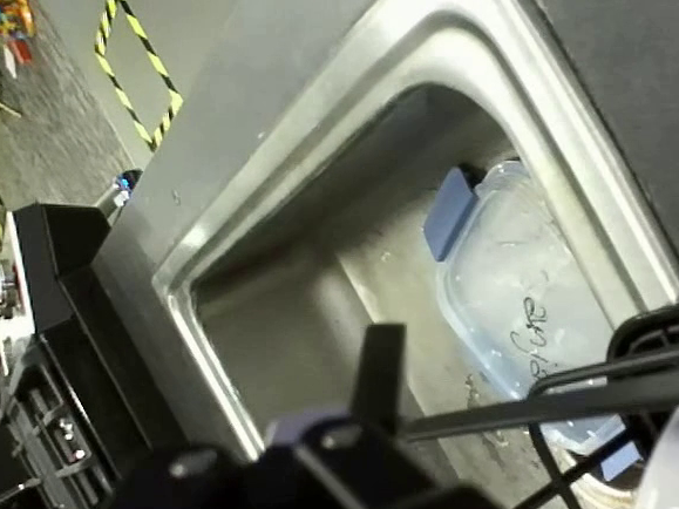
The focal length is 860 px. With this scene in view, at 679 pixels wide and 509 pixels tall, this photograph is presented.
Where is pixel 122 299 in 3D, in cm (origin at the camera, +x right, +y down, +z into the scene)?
(-20.8, 4.5, 87.5)

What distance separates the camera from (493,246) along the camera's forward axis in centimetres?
56.8

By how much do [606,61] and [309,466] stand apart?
0.679 ft

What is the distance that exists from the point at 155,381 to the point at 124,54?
2291 millimetres

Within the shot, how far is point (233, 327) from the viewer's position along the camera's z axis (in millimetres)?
736

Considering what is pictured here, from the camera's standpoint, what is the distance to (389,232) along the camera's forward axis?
26.26 inches

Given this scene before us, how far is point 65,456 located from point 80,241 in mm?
248

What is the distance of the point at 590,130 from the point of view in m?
0.28

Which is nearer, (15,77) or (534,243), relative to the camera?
(534,243)

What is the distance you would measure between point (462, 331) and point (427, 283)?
2.31 inches

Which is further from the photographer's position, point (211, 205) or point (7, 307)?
point (7, 307)

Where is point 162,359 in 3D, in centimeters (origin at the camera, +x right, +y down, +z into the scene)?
(-16.5, 10.0, 84.4)

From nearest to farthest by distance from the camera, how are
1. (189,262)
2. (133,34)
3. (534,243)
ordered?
(534,243)
(189,262)
(133,34)

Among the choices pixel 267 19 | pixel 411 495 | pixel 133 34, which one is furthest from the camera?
pixel 133 34

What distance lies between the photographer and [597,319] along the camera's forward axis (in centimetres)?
50.4

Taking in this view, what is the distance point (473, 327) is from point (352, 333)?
0.575 feet

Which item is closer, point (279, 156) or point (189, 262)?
point (279, 156)

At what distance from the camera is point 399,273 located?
2.233 feet

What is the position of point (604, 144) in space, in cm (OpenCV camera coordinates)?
(9.0, -3.8, 28.5)

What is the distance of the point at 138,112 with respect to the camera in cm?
313.4

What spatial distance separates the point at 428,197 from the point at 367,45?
24.5cm

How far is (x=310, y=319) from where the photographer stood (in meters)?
0.76

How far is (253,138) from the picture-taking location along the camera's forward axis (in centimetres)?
50.6
